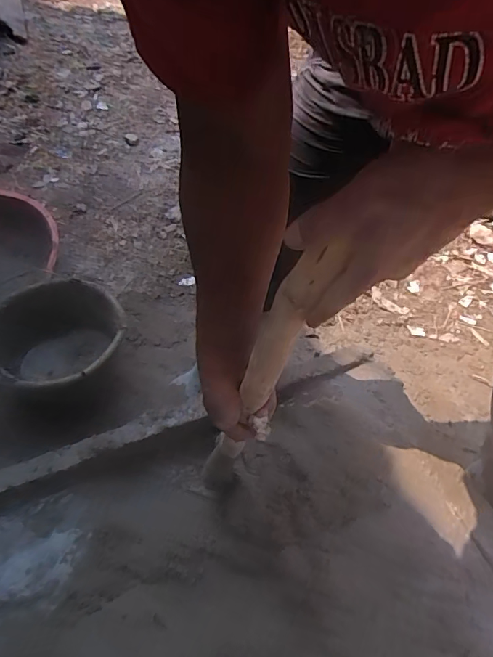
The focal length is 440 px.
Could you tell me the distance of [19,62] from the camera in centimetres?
209.8

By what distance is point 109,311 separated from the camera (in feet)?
3.444

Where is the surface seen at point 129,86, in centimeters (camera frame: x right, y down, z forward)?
(-54.0, -111.8, 200.4)

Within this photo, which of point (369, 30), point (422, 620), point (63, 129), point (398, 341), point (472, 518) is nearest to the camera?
point (369, 30)

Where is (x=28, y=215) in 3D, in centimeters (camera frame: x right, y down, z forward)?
(-66.8, -34.7, 132.2)

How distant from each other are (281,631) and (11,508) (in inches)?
19.84

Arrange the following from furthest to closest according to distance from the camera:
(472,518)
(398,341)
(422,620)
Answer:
(398,341) → (472,518) → (422,620)

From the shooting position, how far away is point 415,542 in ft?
2.509

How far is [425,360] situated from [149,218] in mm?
955

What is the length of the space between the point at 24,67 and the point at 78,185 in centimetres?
103.1

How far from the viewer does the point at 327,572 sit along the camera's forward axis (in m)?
0.735

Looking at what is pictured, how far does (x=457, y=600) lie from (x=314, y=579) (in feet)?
0.758

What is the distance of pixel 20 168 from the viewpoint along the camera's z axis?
5.112ft

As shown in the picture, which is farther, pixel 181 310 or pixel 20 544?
pixel 181 310

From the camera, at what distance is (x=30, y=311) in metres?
0.936

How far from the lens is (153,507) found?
0.838m

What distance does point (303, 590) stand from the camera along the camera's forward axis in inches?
28.45

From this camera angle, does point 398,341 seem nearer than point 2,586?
No

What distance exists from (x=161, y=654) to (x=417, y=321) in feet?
3.205

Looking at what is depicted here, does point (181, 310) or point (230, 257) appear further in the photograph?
point (181, 310)

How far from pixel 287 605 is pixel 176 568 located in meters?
0.203

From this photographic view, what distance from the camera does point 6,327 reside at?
35.13 inches

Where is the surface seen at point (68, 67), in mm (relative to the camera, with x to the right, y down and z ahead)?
(-864, -1264, 2102)
